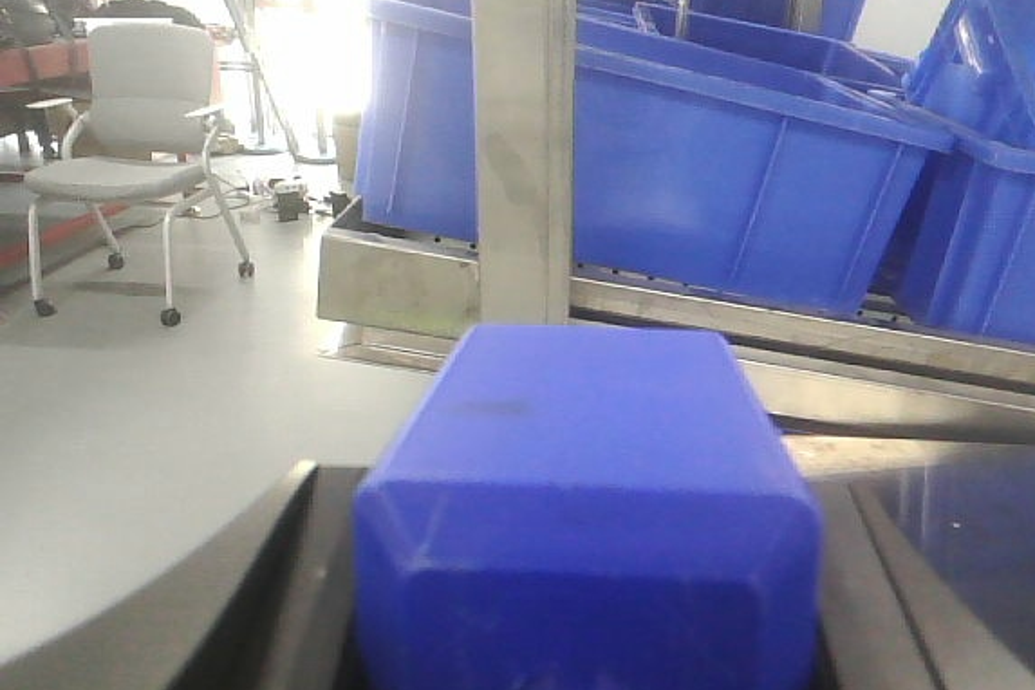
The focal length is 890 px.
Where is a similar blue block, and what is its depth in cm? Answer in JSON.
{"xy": [587, 522], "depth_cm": 7.6}
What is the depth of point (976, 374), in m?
0.694
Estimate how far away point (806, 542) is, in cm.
7.7
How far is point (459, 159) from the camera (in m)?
0.678
